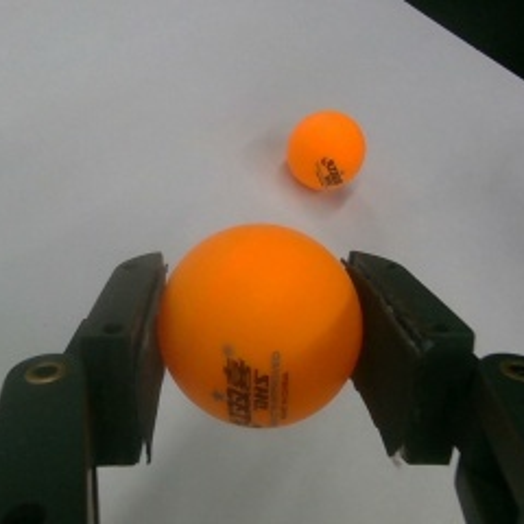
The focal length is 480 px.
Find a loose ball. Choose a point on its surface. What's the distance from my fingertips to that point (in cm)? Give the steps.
Where the fingertips would meet: pixel (250, 293), depth ~ 11.4 cm
Loose ball: pixel (328, 151), depth ~ 22.9 cm
Forward = object depth - fingertip depth = 22.9 - 11.4 = 11.5 cm
Right of the fingertips ~ 4.8 cm
Down from the fingertips ~ -6.1 cm
Straight-line distance = sqrt(forward**2 + right**2 + down**2) = sqrt(11.5**2 + 4.8**2 + (-6.1)**2) = 13.9 cm
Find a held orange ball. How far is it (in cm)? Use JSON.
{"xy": [260, 324], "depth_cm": 6.8}
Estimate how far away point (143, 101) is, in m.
0.259
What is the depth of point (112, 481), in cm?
15.7
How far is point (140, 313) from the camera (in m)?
0.079
